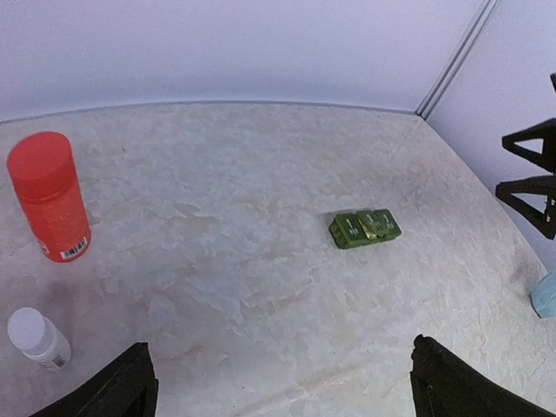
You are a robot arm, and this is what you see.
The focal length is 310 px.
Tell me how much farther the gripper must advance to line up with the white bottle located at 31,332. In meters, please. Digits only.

0.03

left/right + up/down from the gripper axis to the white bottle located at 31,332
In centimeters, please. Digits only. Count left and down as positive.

[+16, +4]

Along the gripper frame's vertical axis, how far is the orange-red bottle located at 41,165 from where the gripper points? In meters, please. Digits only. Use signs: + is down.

-0.04

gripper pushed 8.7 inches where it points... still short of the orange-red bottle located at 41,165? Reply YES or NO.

NO

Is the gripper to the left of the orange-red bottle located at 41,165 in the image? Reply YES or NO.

NO

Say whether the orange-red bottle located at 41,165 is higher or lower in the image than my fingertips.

higher

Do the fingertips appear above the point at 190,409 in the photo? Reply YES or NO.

YES

